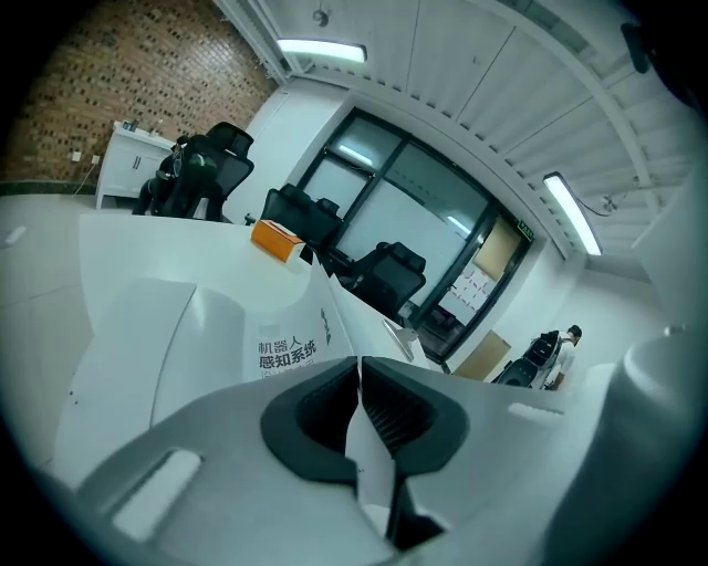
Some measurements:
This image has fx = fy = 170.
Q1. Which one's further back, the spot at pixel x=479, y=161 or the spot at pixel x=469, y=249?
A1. the spot at pixel x=469, y=249

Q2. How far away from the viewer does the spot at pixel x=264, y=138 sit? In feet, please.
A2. 6.0 ft

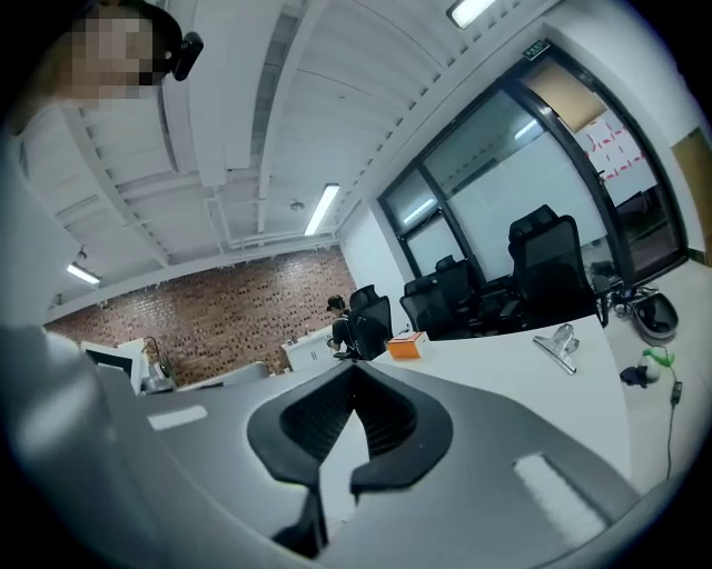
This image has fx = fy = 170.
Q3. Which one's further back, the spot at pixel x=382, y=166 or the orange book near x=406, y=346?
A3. the spot at pixel x=382, y=166

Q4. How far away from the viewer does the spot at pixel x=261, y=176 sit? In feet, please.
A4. 5.0 ft

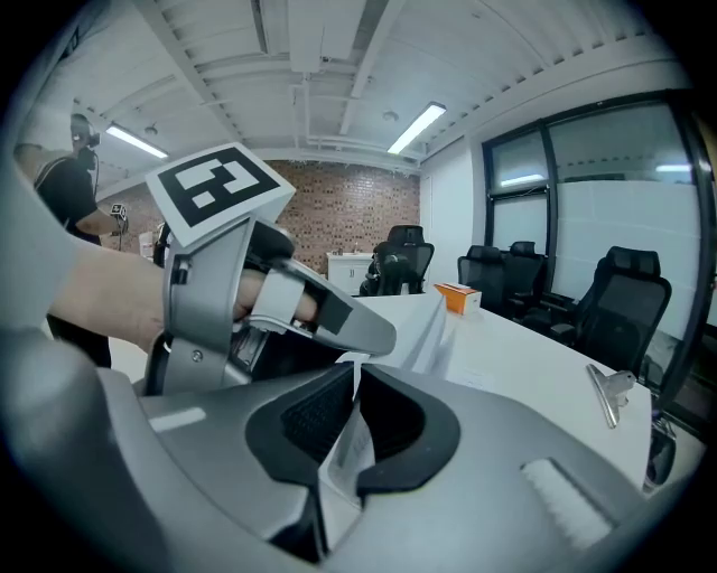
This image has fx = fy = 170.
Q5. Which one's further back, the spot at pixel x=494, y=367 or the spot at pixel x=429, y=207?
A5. the spot at pixel x=429, y=207

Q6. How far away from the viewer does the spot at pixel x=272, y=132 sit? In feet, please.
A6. 6.7 ft

